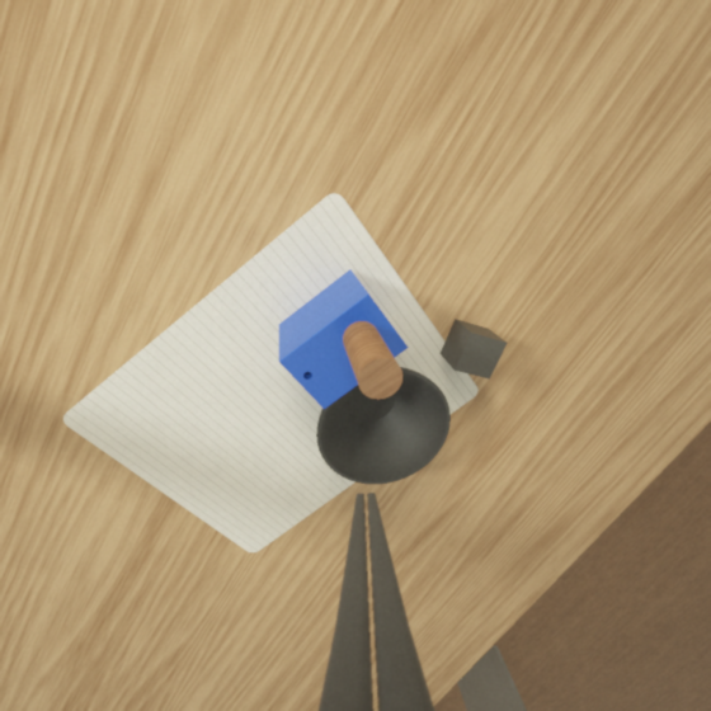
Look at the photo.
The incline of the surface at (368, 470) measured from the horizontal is 67 deg.
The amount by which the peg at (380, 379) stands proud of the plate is 6.2 cm.
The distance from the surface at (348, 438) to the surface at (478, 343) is 14.7 cm.
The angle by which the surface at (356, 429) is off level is 44 deg.
